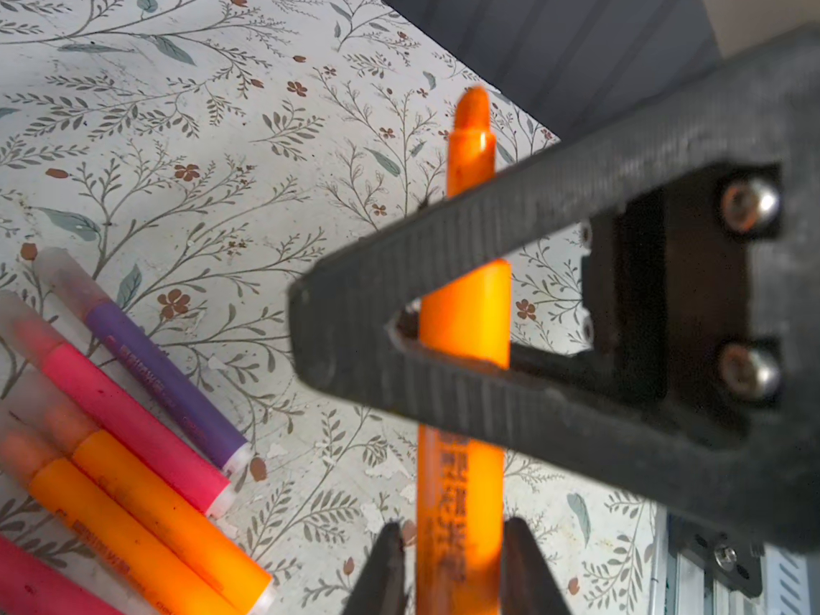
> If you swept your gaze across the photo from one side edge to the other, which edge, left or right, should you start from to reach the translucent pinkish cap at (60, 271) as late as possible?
right
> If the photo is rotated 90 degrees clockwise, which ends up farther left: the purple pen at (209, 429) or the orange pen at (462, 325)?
the purple pen
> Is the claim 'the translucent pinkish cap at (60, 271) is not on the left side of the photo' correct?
no
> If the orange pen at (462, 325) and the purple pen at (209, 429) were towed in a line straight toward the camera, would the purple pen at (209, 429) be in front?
no
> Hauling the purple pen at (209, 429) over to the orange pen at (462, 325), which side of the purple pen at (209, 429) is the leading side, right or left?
right
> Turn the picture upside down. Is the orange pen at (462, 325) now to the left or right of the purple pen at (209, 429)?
left
